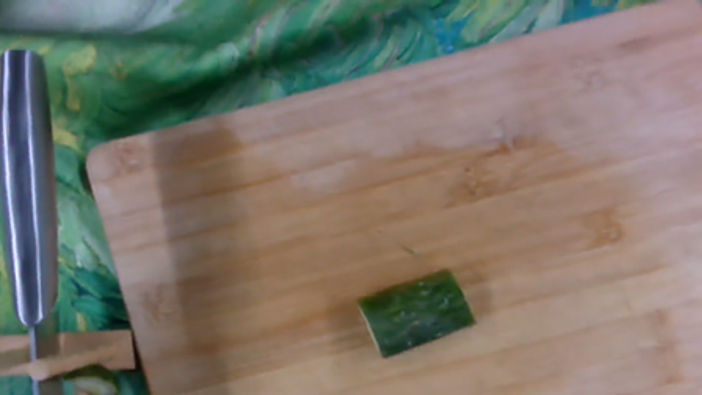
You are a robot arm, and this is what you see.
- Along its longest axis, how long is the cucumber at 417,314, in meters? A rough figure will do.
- 0.05 m.
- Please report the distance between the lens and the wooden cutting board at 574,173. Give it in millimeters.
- About 376 mm.
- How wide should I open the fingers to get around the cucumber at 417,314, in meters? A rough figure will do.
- Close to 0.03 m.
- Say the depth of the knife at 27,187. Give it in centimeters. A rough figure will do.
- I'd estimate 30 cm.
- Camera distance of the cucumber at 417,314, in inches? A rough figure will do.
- The camera is 14 in from the cucumber at 417,314.
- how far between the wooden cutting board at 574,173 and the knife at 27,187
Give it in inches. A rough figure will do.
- Straight line: 11 in.
